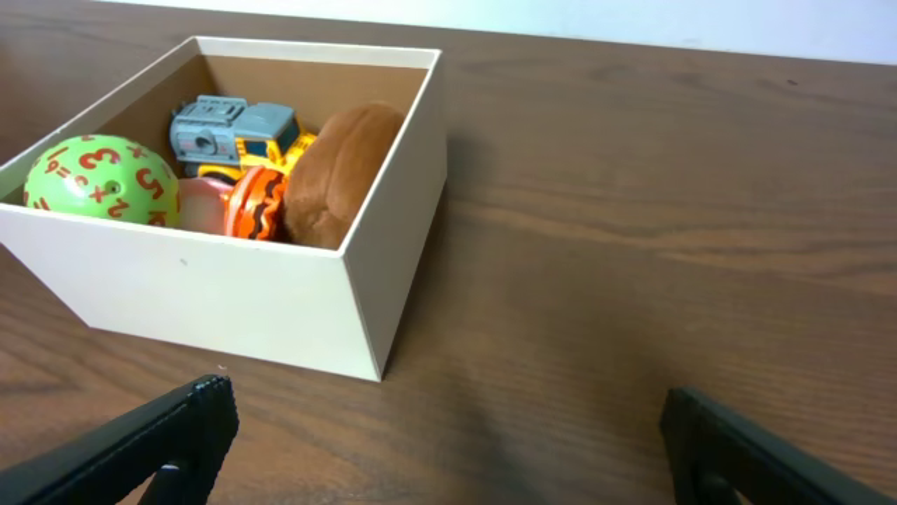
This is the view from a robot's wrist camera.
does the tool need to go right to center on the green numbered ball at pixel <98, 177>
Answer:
no
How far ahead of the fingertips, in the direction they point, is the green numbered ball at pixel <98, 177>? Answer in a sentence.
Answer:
The forward distance from the fingertips along the gripper's pointing direction to the green numbered ball at pixel <98, 177> is 13.6 cm.
